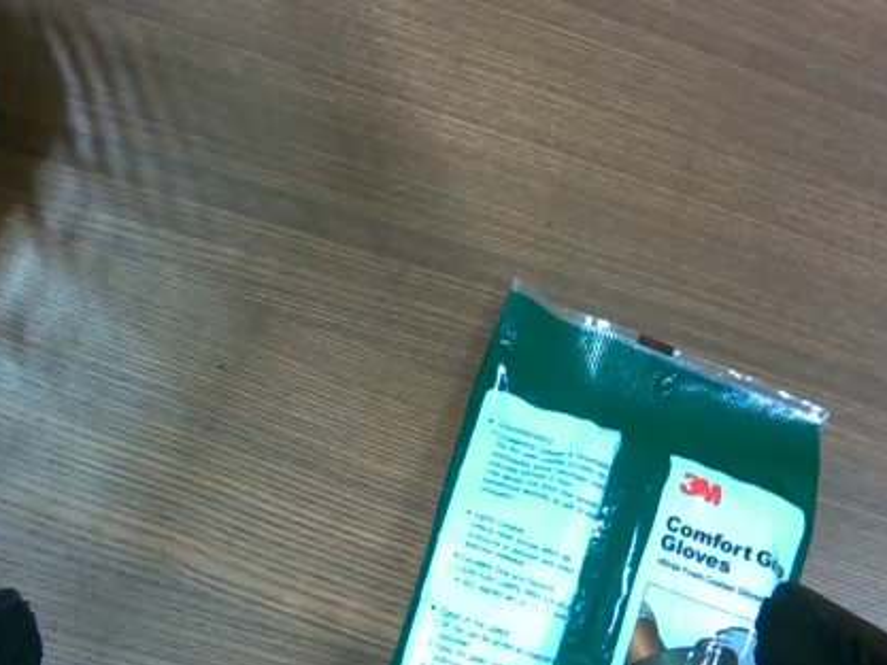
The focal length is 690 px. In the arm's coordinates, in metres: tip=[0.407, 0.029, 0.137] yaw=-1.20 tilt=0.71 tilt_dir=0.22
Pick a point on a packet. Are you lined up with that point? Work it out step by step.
Packet: at (626, 513)
Going straight down, the gripper lands at: (342, 583)
Gap right in the image ≈ 0.098 m
Gap up in the image ≈ 0.025 m
Image right, in the arm's axes = (cos(yaw), sin(yaw)) = (cos(-1.20), sin(-1.20)) = (0.362, -0.932)
Image up, in the arm's axes = (-sin(yaw), cos(yaw)) = (0.932, 0.362)
Move = gap right × image right + gap up × image up = 0.098 × (0.362, -0.932) + 0.025 × (0.932, 0.362) = (0.059, -0.082) m
New position = tip + move = (0.407, 0.029) + (0.059, -0.082) = (0.466, -0.053) m
Distance to move = √(0.059² + (-0.082)²) = 0.101 m
Lined up (within 0.02 m)? 0.101 ≥ 0.02, so no
